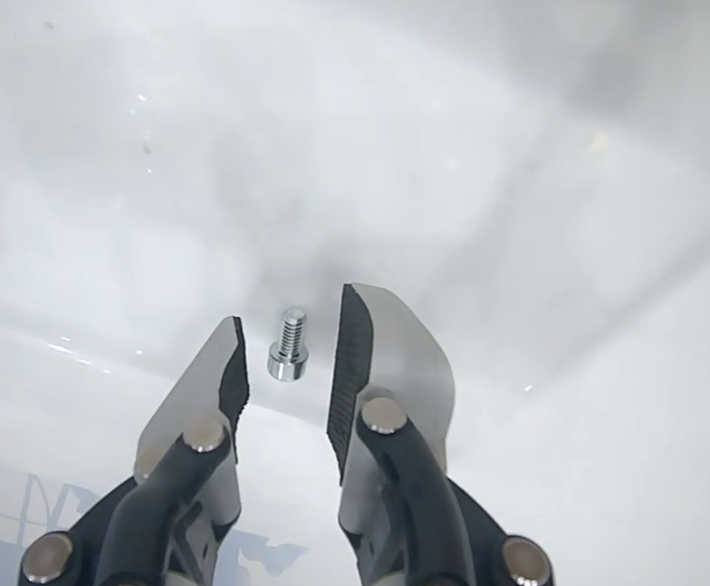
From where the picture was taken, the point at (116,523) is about 6.6 cm away.
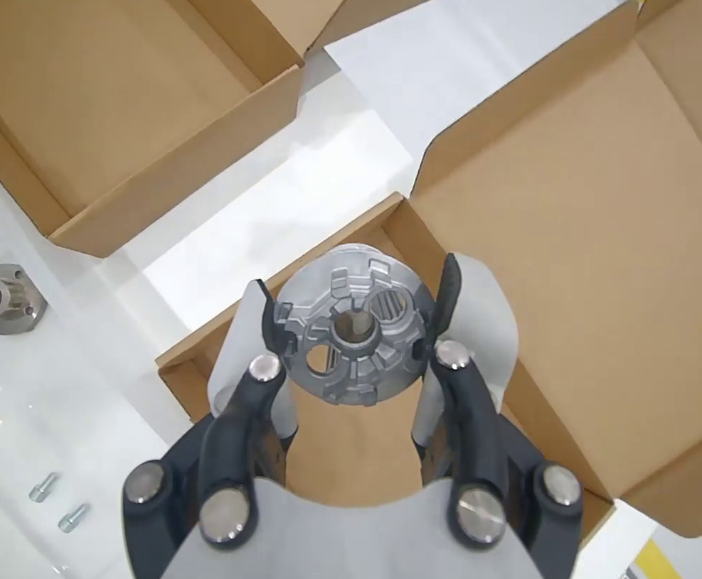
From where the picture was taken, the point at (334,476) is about 30.6 cm away.
